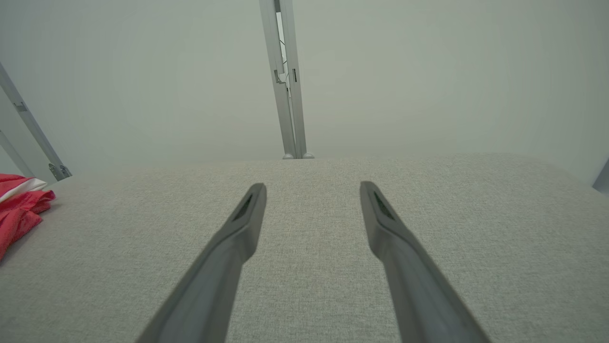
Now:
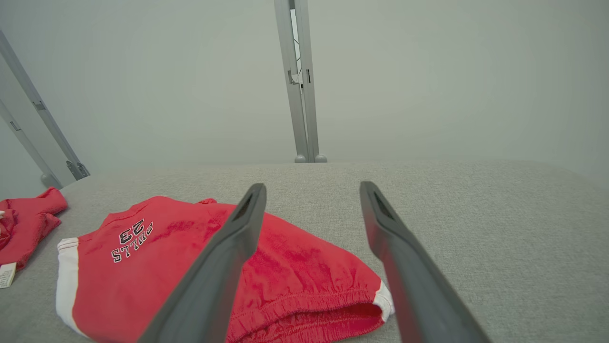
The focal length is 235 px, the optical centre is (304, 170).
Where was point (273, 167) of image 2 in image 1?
[260, 163]
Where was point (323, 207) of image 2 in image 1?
[307, 198]
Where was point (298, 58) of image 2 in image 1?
[284, 59]
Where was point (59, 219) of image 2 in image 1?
[40, 217]
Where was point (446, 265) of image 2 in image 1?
[425, 247]
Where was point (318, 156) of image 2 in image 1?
[306, 154]
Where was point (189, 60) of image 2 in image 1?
[175, 59]
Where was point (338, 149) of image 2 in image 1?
[326, 148]
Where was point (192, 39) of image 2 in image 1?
[179, 39]
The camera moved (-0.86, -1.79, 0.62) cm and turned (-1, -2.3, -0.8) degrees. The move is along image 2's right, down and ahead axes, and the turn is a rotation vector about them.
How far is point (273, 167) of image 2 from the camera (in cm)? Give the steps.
Match in image 1: (260, 163)
Lens distortion: small
With the camera's turn undone = (260, 163) rotated by (1, 2.3, 0.8) degrees = (270, 158)
Parallax in y = 158 − 167 = -9 px, too small to triangulate
Depth by eye ≈ 46.6 cm
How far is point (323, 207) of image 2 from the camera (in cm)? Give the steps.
Match in image 1: (307, 198)
Lens distortion: small
With the camera's turn undone = (307, 198) rotated by (1, 2.3, 0.8) degrees = (316, 194)
Parallax in y = 194 − 207 = -13 px
Pixels from centre = 194 − 170 = 24 px
Depth = (focal length × move down − pixels from centre × move ahead) / parallax = (235 × (-1.79) − 24 × 0.62) / (-13) = (-420.65 − 14.88) / (-13) = -435.53 / (-13) = 33.5 cm
